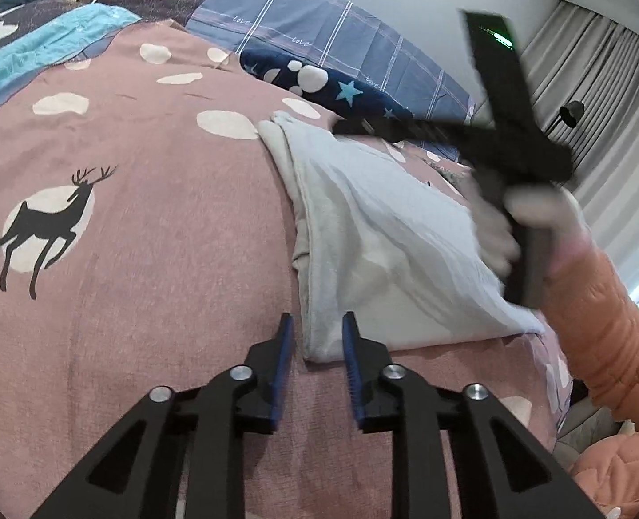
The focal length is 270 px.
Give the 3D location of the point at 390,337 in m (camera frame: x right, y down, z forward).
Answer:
(0.039, 0.044, 0.146)

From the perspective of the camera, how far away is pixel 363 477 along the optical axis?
9.0cm

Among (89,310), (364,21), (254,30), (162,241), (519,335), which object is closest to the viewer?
(89,310)

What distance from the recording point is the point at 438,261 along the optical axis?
0.20 metres

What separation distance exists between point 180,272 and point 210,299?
0.02 meters

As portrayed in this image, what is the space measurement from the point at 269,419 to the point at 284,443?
3.7 centimetres

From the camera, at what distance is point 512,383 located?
0.19 m

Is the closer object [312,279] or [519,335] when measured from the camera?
[312,279]

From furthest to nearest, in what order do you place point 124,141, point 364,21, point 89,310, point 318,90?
1. point 364,21
2. point 318,90
3. point 124,141
4. point 89,310

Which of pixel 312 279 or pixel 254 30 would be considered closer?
pixel 312 279

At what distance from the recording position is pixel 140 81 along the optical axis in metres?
0.25

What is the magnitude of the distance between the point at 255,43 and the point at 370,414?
1.09 meters

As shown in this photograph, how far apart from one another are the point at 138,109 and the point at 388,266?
0.878ft

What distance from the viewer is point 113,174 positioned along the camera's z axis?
13.1 cm

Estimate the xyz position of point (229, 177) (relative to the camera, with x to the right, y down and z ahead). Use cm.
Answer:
(-6.3, -5.7, 17.9)

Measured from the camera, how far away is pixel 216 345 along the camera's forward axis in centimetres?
10.4

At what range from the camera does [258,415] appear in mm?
64

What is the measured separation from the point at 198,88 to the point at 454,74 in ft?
5.30

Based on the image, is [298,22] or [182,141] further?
[298,22]

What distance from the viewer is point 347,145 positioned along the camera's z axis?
0.34 metres

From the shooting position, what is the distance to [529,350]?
246mm

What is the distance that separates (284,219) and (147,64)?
433mm

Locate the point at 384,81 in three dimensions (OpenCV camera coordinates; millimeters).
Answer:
(288, -786, 1006)
